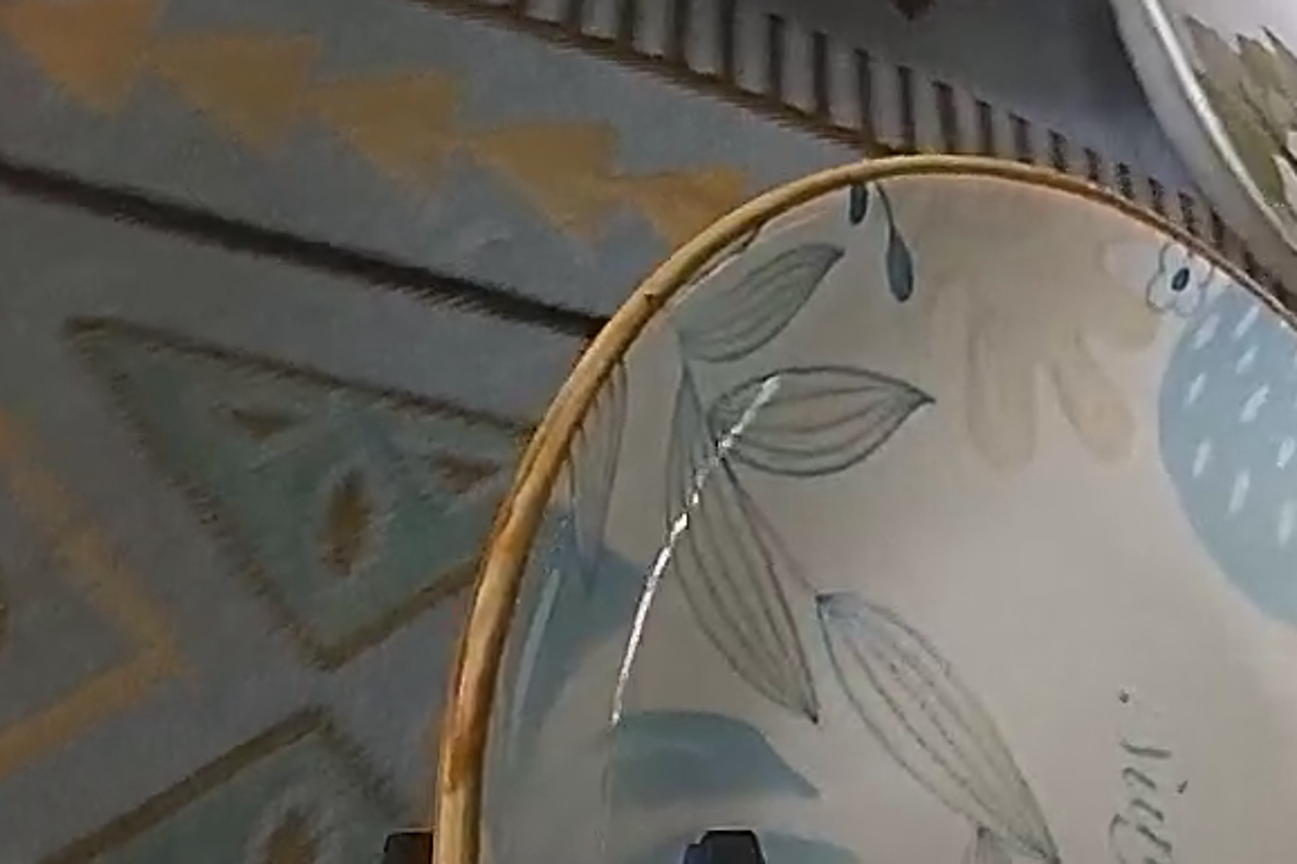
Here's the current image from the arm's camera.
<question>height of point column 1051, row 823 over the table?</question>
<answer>34 millimeters.</answer>
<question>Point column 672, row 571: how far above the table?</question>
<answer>43 millimeters.</answer>
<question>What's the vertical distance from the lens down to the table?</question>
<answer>169 millimeters.</answer>
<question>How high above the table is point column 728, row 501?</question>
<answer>42 millimeters.</answer>
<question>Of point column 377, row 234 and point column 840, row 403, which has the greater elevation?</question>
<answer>Point column 840, row 403.</answer>
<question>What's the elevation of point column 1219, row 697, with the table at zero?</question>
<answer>36 millimeters.</answer>
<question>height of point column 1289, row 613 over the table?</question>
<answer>41 millimeters.</answer>
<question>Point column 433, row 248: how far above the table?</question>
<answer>0 millimeters.</answer>
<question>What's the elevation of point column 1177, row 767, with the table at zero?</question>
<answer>35 millimeters.</answer>
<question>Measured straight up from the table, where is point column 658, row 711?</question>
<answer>41 millimeters.</answer>
